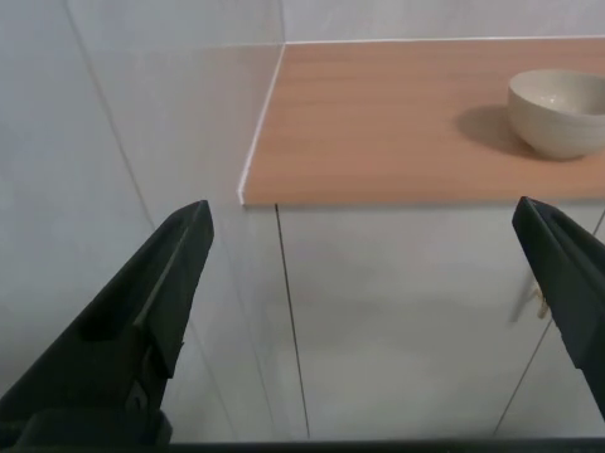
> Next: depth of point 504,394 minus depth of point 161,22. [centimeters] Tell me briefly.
49.5 cm farther.
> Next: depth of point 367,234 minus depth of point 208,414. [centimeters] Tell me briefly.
13.5 cm farther.
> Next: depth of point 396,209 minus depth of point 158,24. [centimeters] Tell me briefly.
19.6 cm farther.
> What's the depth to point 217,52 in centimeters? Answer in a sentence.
The camera is 37.7 cm from point 217,52.
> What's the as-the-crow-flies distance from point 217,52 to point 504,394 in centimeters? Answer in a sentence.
They're about 77.4 cm apart.
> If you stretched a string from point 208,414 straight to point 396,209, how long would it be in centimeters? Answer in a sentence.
It's about 27.6 cm.
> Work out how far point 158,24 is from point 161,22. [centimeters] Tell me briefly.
About 0.8 cm, straight-line.
